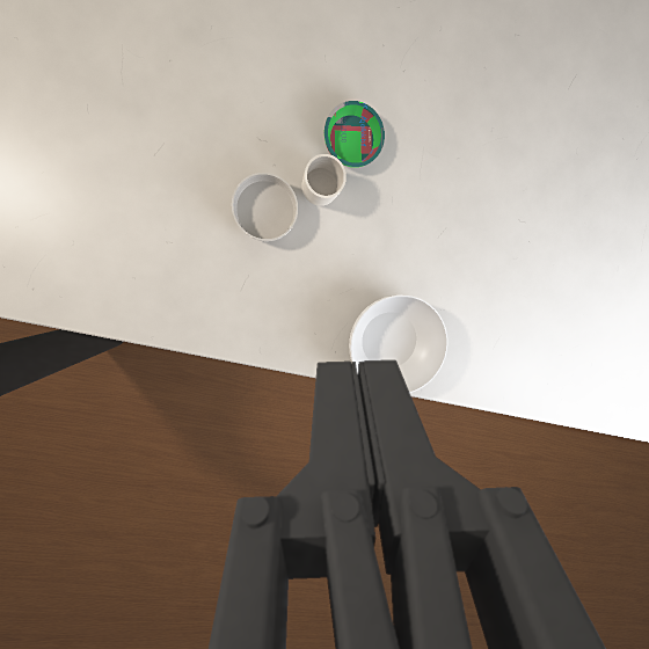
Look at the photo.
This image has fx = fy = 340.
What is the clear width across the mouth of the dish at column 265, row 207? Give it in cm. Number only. 7
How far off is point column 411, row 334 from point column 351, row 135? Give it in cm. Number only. 26
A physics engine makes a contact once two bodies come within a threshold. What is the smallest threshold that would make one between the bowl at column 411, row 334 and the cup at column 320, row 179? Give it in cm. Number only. 13
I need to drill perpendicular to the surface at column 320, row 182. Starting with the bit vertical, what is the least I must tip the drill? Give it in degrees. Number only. 0
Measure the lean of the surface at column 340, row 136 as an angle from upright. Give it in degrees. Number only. 90
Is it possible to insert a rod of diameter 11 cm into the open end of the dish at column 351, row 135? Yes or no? no
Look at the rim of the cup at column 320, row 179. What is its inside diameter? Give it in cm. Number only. 4
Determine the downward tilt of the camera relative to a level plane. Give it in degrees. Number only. 78
